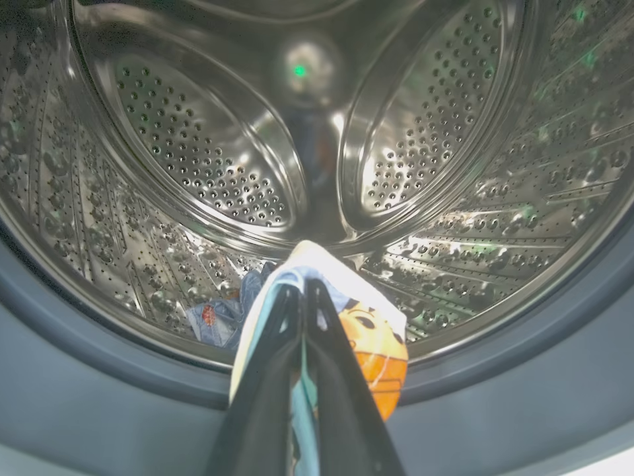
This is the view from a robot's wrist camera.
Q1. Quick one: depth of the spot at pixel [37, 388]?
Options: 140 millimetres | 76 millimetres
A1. 140 millimetres

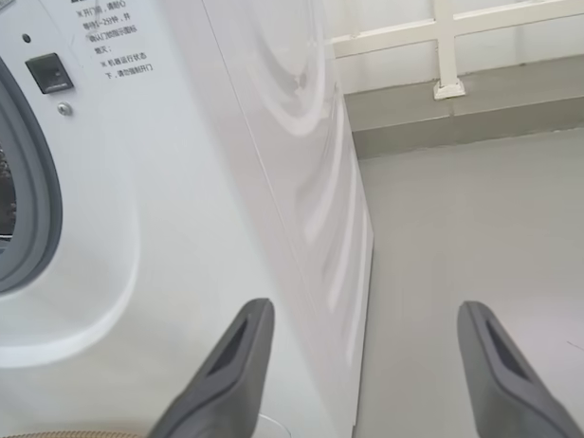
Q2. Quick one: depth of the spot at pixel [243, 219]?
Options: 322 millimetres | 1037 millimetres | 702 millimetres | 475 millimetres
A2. 322 millimetres

